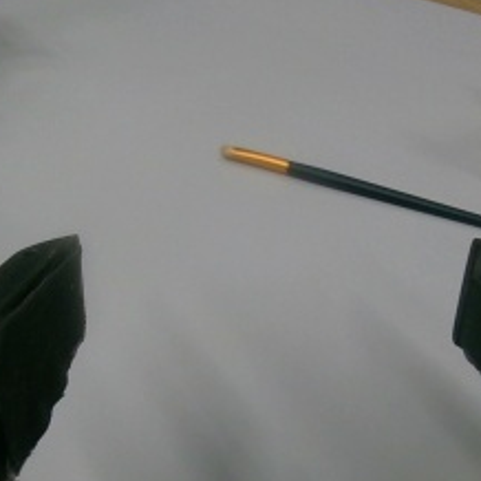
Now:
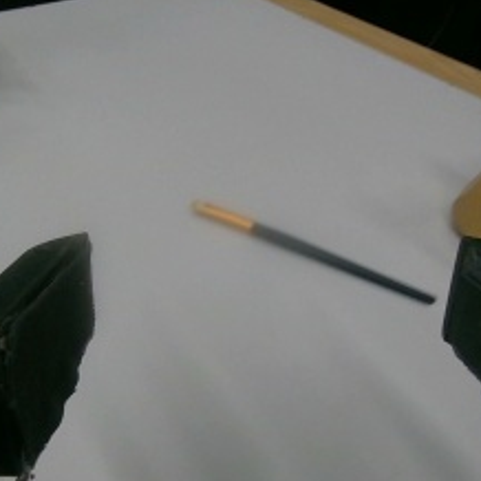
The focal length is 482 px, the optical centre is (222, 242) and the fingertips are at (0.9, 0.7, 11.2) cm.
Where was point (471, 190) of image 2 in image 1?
out of view
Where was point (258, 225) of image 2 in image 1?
[295, 164]
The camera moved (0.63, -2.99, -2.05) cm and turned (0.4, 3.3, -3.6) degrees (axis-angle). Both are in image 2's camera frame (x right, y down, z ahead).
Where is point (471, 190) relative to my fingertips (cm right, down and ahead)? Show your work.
Match in image 1: out of view, so can't triangulate
Estimated depth: about 28.2 cm
Right of the camera = (x - centre x) * depth / focal length = (471 - 222) * 28.2 / 482 = 14.6 cm
Down from the camera = (y - centre y) * depth / focal length = (190 - 242) * 28.2 / 482 = -3.0 cm
Offset = (right, down, depth) - fingertips = (14.6, -3.0, 28.2) - (0.9, 0.7, 11.2) = (13.7, -3.7, 17.0) cm
Would closing now pinch that exact spot? no
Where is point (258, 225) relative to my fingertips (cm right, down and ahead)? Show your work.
Match in image 1: (295, 164)
Lens distortion: small
Corrected for the turn = (295, 164) rotated by (-0.4, -3.3, 3.6) degrees = (271, 172)
Disparity in y = 172 - 225 = -53 px
Pixels from centre = 172 - 242 = -70 px
Depth = (focal length * move down - pixels from centre * move ahead) / disparity = (482 * (-2.99) - (-70) * (-2.05)) / (-53) = (-1441.18 - 143.5) / (-53) = -1584.68 / (-53) = 29.9 cm
Right of the camera = (x - centre x) * depth / focal length = (258 - 222) * 29.9 / 482 = 2.2 cm
Down from the camera = (y - centre y) * depth / focal length = (225 - 242) * 29.9 / 482 = -1.1 cm
Offset = (right, down, depth) - fingertips = (2.2, -1.1, 29.9) - (0.9, 0.7, 11.2) = (1.3, -1.8, 18.7) cm
Would closing now pinch that exact spot? no
